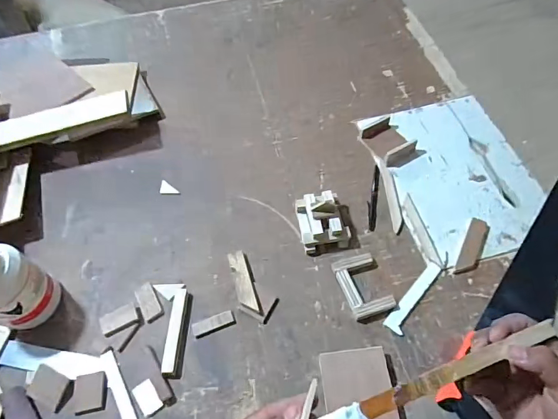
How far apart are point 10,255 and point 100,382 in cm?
23.0

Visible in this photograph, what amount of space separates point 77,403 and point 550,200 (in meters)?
0.860

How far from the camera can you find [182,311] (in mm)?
657

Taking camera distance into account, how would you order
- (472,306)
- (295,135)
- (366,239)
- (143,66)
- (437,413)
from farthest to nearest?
1. (143,66)
2. (295,135)
3. (366,239)
4. (472,306)
5. (437,413)

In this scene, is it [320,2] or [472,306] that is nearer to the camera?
[472,306]

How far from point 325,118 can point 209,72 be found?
317 mm

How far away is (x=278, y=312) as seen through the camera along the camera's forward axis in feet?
2.161

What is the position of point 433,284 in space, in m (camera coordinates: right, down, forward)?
(0.256, 0.124, 0.667)

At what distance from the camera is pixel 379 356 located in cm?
59.4

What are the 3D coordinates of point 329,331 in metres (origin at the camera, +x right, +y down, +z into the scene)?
(0.080, 0.192, 0.638)

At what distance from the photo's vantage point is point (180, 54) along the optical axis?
1.025m

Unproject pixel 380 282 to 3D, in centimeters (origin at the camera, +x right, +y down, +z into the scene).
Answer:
(16.9, 12.2, 67.1)

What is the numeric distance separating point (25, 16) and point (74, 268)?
5.097ft

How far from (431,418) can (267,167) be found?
508 mm

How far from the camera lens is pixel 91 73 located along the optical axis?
90.8cm

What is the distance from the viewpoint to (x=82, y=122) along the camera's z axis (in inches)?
33.02

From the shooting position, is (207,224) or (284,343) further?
(207,224)

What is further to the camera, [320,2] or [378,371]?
[320,2]

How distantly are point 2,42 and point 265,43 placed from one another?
70.4cm

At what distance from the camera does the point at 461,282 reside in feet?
2.193

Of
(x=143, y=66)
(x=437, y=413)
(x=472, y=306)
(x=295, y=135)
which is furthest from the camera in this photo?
(x=143, y=66)

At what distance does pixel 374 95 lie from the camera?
90.4 cm

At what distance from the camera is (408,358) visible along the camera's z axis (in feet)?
2.002
